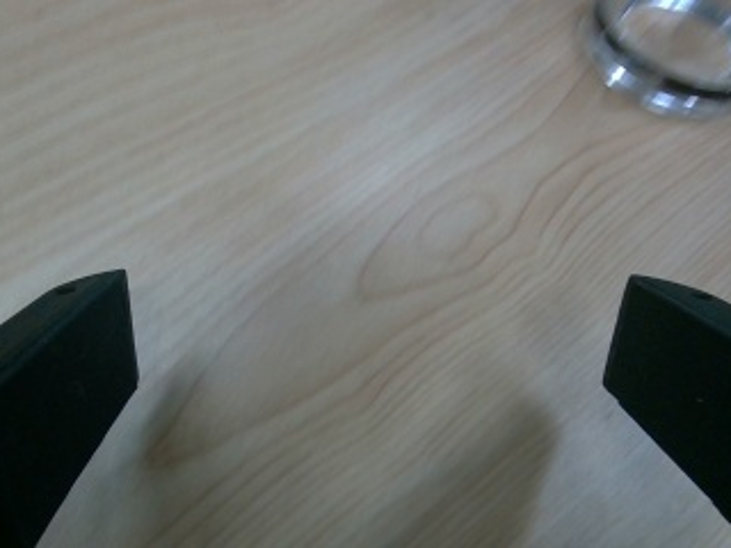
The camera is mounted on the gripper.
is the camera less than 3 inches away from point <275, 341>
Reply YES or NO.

NO.

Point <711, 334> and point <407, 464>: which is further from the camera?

Point <407, 464>.

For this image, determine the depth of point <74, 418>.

2.6 inches.

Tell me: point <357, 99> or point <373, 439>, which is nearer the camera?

Point <373, 439>.

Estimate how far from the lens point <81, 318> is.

2.7 inches.

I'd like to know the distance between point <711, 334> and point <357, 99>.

4.2 inches.

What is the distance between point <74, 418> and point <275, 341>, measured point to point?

1.9 inches.

